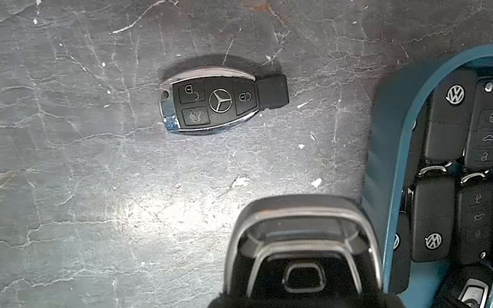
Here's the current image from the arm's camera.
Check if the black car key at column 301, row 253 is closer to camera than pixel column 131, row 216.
Yes.
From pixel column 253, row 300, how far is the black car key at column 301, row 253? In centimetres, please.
1.5 cm.
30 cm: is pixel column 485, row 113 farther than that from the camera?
No.
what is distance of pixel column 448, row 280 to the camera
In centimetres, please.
25.5 cm.
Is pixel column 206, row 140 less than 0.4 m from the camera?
Yes.
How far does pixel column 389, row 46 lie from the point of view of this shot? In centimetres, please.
21.5 cm.
